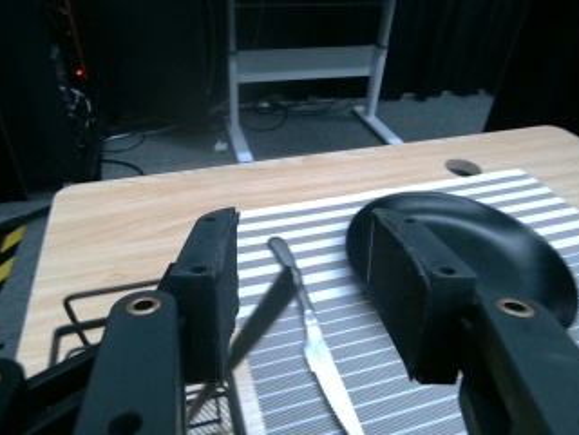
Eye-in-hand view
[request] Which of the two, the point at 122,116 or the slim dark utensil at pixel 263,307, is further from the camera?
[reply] the point at 122,116
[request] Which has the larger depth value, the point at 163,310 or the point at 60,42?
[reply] the point at 60,42
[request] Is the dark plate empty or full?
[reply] Empty
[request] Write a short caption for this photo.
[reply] A black robot gripper hovers over a wooden table set with a striped placemat, a knife and a dark plate.
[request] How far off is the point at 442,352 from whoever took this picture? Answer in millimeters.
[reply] 78 mm
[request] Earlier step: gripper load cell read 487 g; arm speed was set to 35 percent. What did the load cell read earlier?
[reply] The load cell read 487 g.
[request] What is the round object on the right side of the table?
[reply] It is a black plate or shallow bowl.
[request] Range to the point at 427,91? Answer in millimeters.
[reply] 2392 mm
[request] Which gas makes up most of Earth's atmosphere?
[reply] Nitrogen
